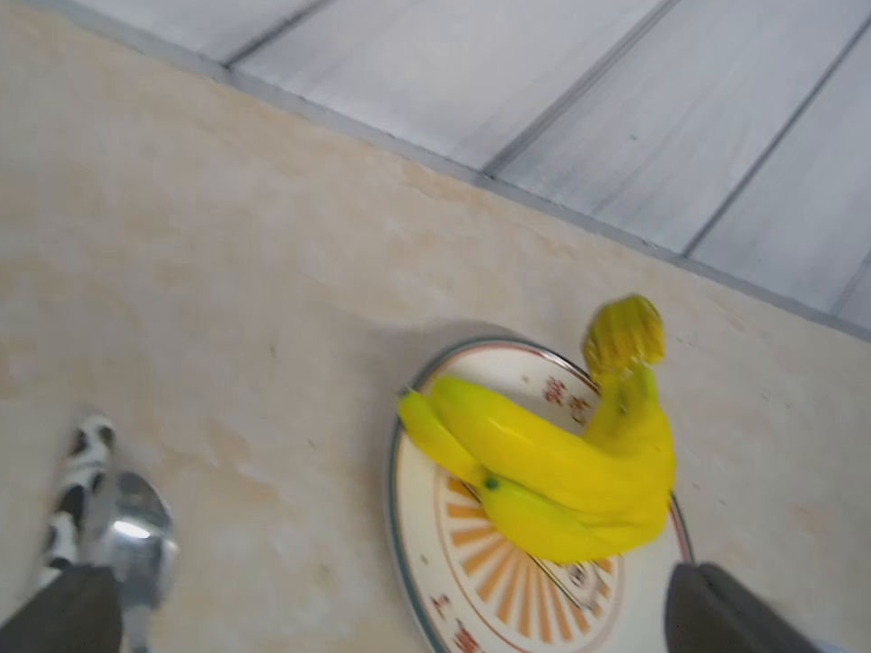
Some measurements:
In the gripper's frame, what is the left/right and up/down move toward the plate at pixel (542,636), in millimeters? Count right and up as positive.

(83, -209)

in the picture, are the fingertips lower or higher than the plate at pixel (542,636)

higher

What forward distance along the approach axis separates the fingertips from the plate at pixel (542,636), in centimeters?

12.1

